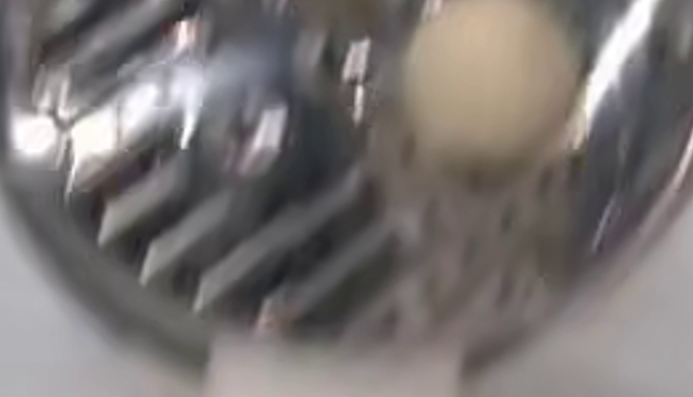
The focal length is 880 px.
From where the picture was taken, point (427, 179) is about 388 mm away.
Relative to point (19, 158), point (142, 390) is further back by 132 mm.
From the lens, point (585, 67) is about 387 mm away.
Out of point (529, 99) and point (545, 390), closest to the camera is point (529, 99).
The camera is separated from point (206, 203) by 365 mm.
